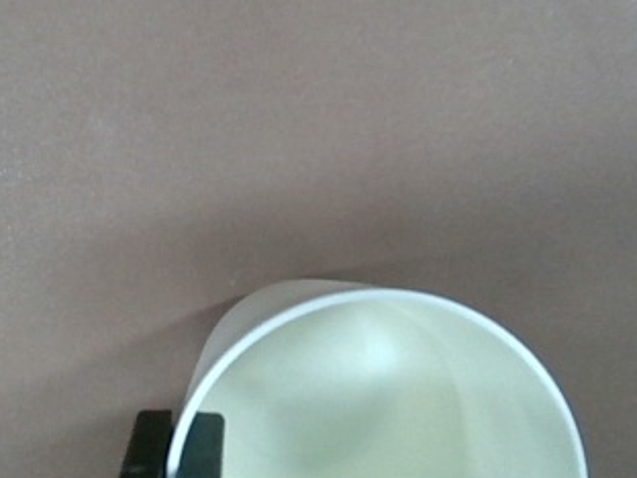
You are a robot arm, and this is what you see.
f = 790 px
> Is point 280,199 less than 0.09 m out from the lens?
No
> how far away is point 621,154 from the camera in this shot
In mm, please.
244
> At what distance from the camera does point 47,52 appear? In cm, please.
21.5
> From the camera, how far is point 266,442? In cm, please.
22.1
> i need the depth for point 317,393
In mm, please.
222
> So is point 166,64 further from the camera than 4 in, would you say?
Yes
